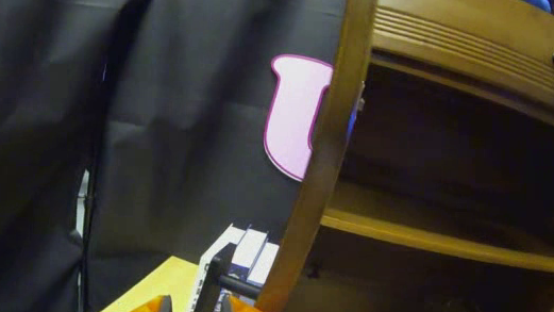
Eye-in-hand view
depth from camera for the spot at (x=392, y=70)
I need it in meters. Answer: I'd estimate 0.381 m.
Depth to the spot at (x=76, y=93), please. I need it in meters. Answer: The camera is 0.470 m from the spot at (x=76, y=93).
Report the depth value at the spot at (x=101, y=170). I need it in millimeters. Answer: About 622 mm from the camera.
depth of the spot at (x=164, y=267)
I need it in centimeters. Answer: It's about 80.0 cm away.
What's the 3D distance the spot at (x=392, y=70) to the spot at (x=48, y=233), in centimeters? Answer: I'd say 70.2 cm.
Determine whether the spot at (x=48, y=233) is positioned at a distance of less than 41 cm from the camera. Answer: no
